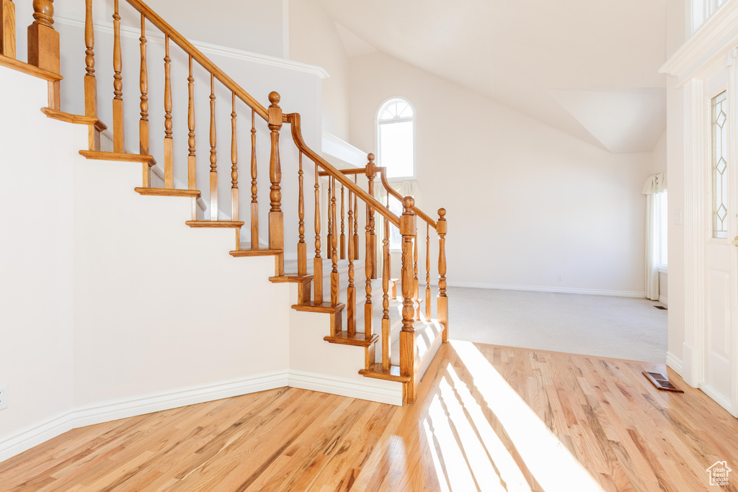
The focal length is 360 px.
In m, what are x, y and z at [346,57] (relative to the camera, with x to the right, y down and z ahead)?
(-0.49, -4.05, 7.80)

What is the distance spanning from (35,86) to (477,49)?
16.1 feet

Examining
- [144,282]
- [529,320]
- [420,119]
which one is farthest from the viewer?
[420,119]

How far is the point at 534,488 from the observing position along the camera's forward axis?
146cm

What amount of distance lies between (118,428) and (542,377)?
2641 mm

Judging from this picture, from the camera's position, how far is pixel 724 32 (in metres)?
2.05

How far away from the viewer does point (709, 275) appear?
233 cm

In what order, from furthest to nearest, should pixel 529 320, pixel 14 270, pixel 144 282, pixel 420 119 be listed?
pixel 420 119 > pixel 529 320 > pixel 144 282 > pixel 14 270

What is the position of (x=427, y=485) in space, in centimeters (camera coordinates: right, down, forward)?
(24, 97, 147)

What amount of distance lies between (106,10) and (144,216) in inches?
95.2

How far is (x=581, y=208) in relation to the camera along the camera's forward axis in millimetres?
6328

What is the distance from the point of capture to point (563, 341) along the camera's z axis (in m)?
3.57

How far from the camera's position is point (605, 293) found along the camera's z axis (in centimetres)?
621

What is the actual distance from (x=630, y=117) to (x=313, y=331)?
17.6ft

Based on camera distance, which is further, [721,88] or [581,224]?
[581,224]

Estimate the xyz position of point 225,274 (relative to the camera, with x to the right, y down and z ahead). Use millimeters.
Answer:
(-881, 178, 2240)

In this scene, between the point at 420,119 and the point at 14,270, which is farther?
the point at 420,119

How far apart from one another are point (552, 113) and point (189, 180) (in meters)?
5.68

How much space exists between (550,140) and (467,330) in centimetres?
431

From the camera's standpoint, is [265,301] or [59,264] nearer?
[59,264]

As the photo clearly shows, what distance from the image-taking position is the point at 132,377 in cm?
204

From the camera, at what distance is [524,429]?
6.24 ft

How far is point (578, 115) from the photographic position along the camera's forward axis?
5.38m
